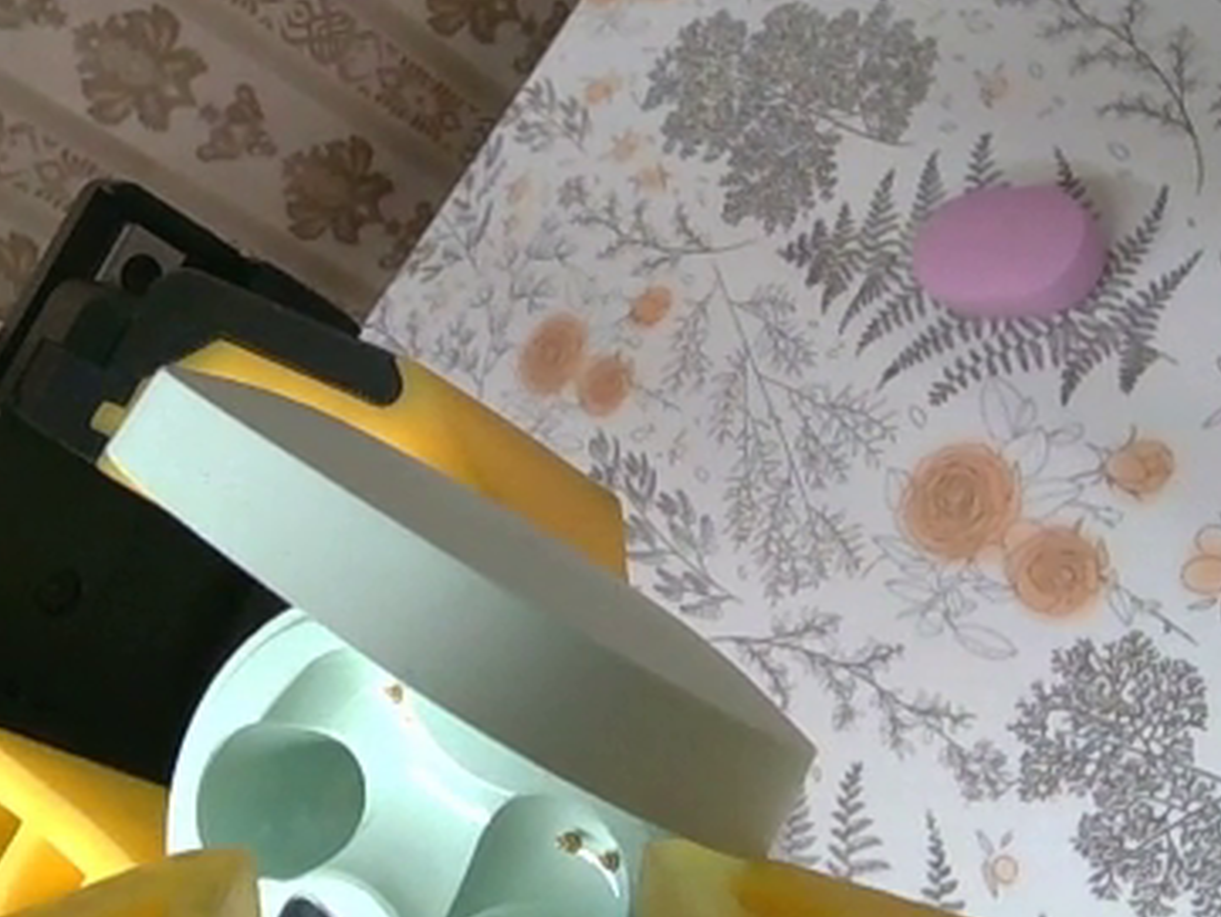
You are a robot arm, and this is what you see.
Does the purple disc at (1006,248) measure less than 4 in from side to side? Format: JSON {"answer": true}
